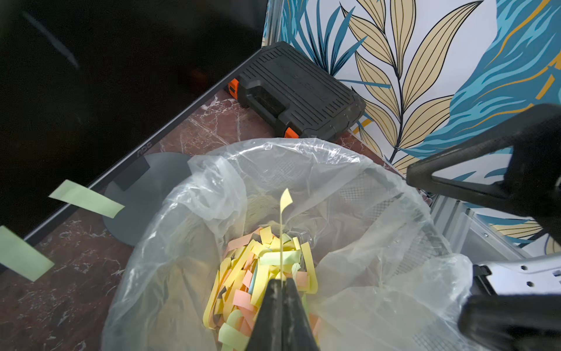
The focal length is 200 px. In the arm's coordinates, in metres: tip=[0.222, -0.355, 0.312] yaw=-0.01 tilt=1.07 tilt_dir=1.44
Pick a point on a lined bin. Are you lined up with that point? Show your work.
Lined bin: pixel (303, 146)
Spot straight below the gripper: (245, 305)
Gap right in the picture: about 0.028 m
Gap up in the picture: about 0.111 m
Picture right, in the arm's axes = (cos(yaw), sin(yaw)) = (cos(-0.01), sin(-0.01)) = (1.000, -0.010)
Picture up, in the arm's axes = (-sin(yaw), cos(yaw)) = (0.010, 1.000)
Move = gap right * picture right + gap up * picture up = 0.028 * (1.000, -0.010) + 0.111 * (0.010, 1.000) = (0.029, 0.111) m
New position = tip + move = (0.222, -0.355) + (0.029, 0.111) = (0.251, -0.244) m
Distance to move = sqrt(0.029^2 + 0.111^2) = 0.115 m
Lined up (within 0.02 m)? 0.115 >= 0.02, so no
